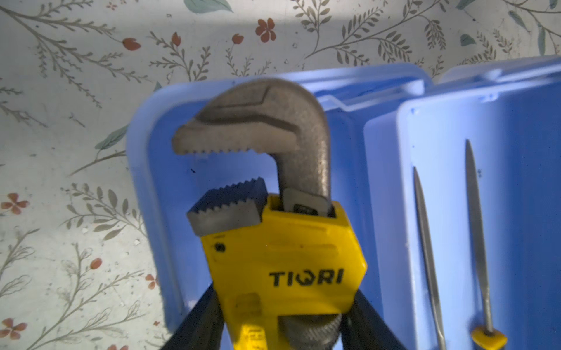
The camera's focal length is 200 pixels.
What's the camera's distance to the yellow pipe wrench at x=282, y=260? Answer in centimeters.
7.1 cm
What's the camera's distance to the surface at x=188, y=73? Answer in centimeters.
14.0 cm
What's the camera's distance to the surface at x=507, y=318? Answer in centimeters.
13.5 cm
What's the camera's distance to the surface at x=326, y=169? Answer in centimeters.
6.9 cm
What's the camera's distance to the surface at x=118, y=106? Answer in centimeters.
13.0 cm
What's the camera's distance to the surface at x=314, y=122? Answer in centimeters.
6.5 cm
